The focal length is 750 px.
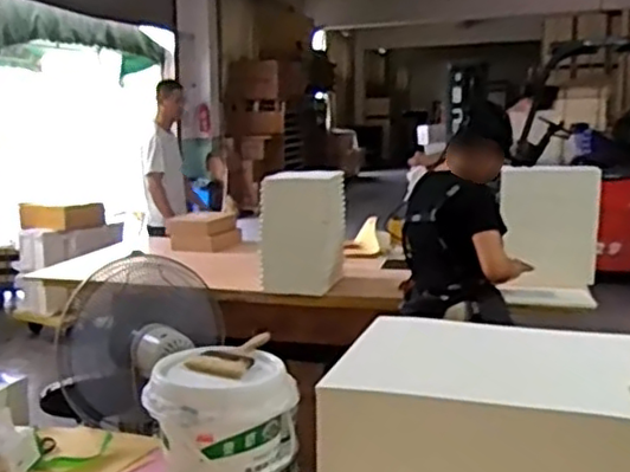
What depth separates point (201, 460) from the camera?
4.096ft

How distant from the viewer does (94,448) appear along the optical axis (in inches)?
57.58

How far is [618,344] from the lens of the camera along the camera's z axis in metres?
0.818

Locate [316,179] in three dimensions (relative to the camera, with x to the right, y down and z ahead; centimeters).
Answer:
(0.3, -19.8, 264.6)

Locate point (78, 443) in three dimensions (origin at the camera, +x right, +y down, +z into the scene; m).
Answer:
(-0.482, 0.425, 1.482)

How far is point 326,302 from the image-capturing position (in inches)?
107.39

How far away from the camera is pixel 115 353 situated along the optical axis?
67.45 inches

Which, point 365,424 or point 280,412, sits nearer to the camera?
point 365,424

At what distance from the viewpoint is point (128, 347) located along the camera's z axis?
164.2cm

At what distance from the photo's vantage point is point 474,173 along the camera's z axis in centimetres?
251.1

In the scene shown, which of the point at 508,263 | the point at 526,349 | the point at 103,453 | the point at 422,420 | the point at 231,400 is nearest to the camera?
the point at 422,420

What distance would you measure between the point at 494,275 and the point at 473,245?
11.6 cm

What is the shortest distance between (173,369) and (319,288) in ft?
4.972

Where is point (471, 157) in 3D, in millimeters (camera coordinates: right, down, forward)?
(505, -252, 2518)

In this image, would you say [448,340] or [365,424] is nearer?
[365,424]

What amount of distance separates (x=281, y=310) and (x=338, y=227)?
1.274ft

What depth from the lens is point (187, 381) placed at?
1.321m

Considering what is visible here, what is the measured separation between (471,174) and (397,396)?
1.882 m

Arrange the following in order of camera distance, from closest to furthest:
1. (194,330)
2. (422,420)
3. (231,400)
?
(422,420) < (231,400) < (194,330)

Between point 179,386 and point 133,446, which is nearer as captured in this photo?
point 179,386

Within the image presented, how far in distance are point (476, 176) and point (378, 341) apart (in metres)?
1.742

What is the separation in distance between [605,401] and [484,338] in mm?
195

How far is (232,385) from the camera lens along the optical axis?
51.79 inches
